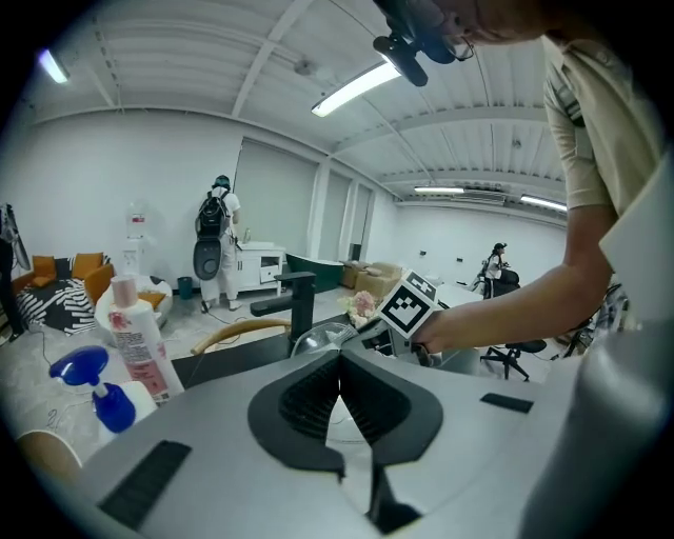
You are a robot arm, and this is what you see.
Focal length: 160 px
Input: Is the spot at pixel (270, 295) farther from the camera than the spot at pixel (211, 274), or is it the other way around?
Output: The spot at pixel (270, 295)
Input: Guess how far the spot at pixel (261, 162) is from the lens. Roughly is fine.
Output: ~2.3 m
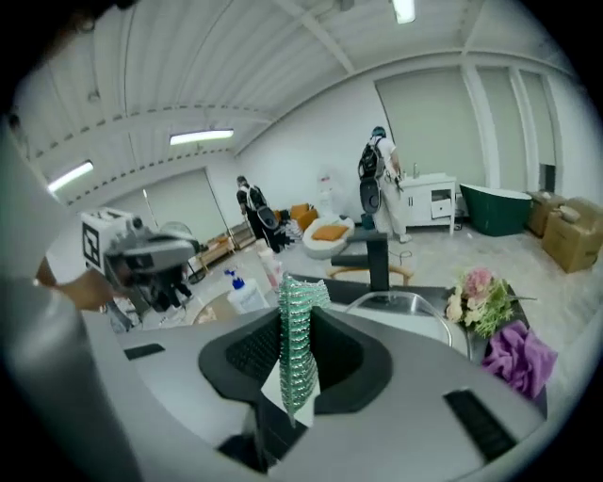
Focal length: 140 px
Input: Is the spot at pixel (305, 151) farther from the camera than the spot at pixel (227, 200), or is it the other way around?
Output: The spot at pixel (227, 200)
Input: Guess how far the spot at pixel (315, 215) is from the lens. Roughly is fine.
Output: ~3.2 m
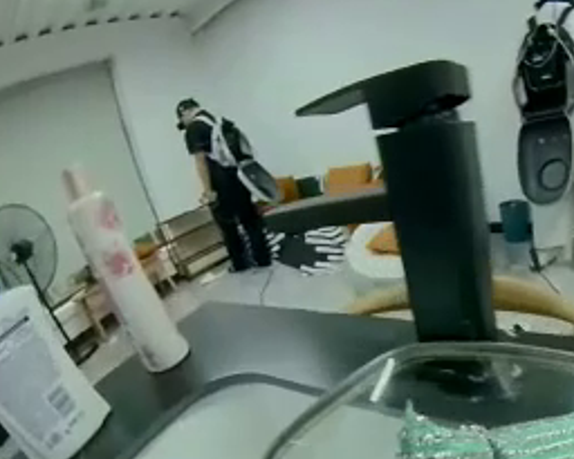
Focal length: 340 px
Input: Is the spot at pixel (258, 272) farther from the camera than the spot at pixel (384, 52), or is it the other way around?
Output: The spot at pixel (258, 272)
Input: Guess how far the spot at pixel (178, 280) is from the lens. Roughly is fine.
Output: ~4.2 m
